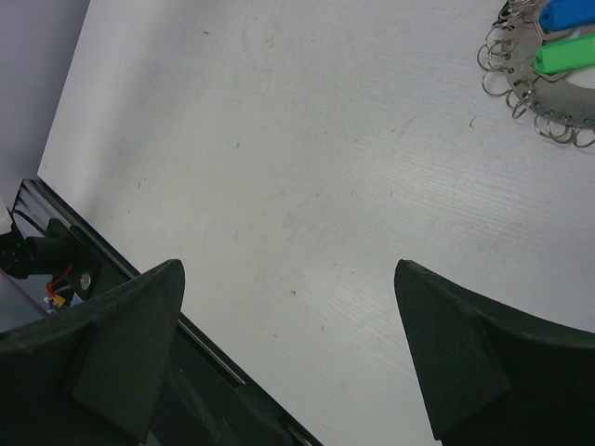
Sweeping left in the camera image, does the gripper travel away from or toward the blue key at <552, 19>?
away from
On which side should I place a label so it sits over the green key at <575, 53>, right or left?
right
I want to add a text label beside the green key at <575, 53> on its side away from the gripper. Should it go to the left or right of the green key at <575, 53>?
right
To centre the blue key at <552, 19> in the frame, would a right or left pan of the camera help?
right
